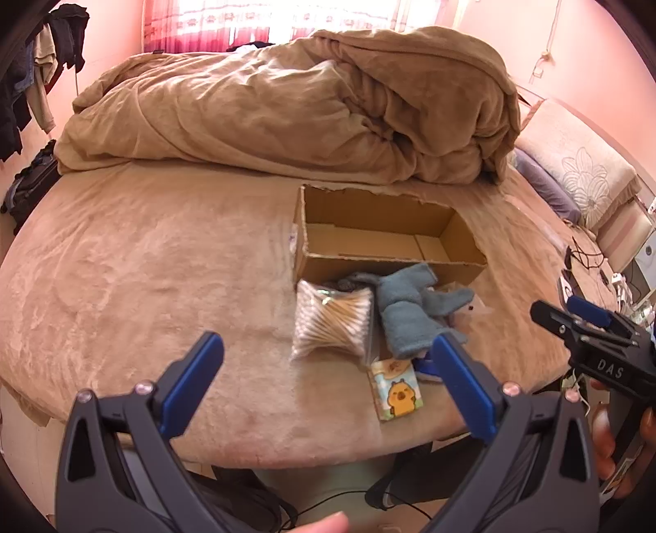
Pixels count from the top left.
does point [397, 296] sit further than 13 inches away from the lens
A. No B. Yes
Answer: A. No
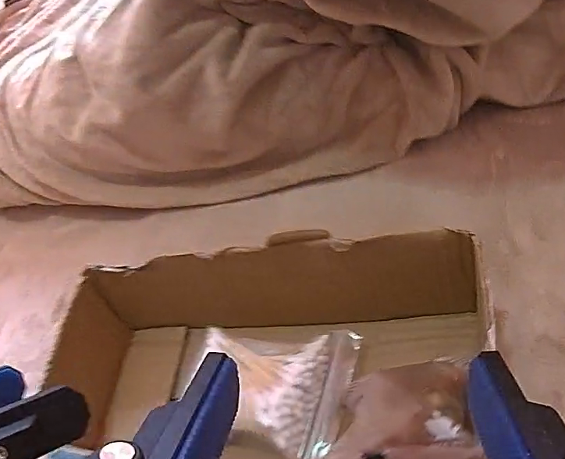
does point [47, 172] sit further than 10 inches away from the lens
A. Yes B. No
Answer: A. Yes
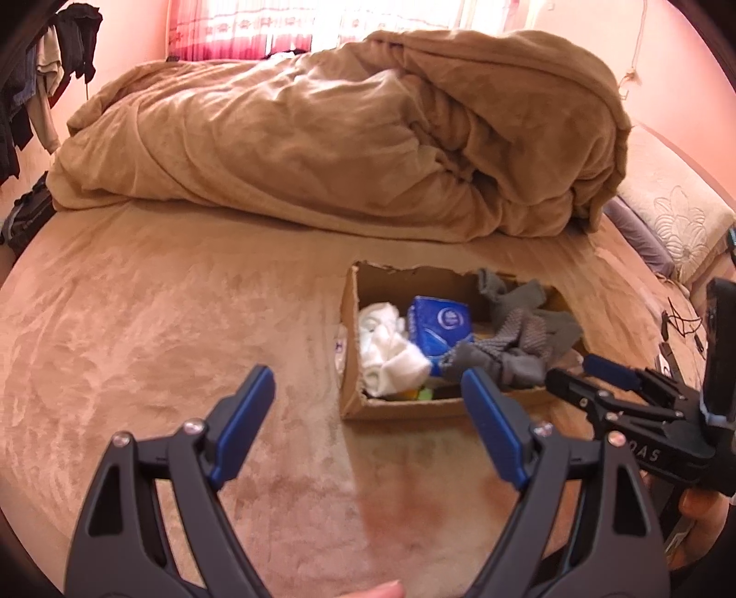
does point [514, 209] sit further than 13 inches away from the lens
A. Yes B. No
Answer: A. Yes
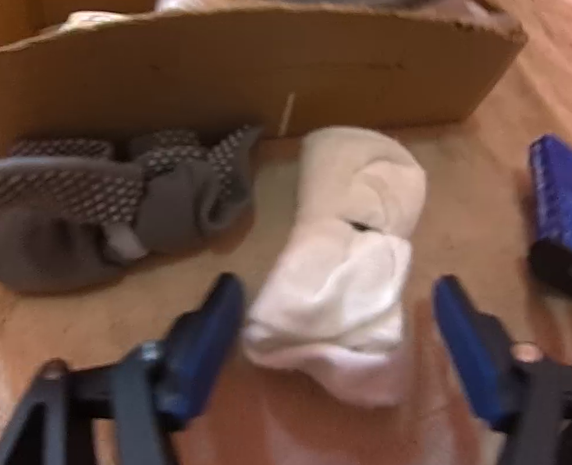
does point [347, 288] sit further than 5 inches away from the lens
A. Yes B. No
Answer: B. No
